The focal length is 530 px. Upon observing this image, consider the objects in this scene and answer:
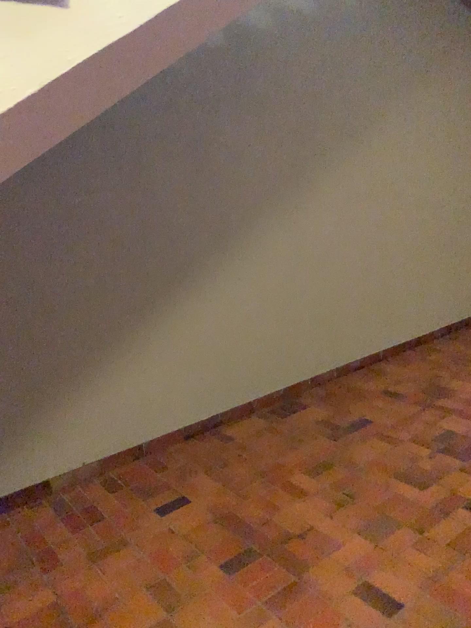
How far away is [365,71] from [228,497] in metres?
3.48

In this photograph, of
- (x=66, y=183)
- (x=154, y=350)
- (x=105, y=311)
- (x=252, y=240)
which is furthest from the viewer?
(x=252, y=240)

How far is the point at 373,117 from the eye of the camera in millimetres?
4418

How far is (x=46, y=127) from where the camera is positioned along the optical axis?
1.45m

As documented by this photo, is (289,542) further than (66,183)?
No

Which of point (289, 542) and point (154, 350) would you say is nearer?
point (289, 542)

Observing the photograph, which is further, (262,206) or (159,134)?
(262,206)

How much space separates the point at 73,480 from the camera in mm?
3137

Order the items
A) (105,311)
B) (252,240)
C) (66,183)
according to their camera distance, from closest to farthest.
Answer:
(66,183) → (105,311) → (252,240)

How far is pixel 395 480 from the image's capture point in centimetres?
284

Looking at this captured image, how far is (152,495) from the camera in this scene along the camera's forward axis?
115 inches

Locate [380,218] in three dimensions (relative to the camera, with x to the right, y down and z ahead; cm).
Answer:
(128, -78, 462)

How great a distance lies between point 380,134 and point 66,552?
12.8 ft

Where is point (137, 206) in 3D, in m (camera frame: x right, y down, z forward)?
(-0.60, -0.62, 3.25)

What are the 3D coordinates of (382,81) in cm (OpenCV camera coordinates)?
(125, -191, 444)

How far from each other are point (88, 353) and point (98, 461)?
0.70 m

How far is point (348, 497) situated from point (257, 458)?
666 millimetres

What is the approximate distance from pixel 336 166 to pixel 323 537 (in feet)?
9.38

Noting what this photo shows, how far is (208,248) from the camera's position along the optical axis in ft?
11.8

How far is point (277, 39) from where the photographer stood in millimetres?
3723

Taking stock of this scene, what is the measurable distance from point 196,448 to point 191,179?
5.79 ft

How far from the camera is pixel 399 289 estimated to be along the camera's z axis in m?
4.93

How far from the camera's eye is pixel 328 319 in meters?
4.38
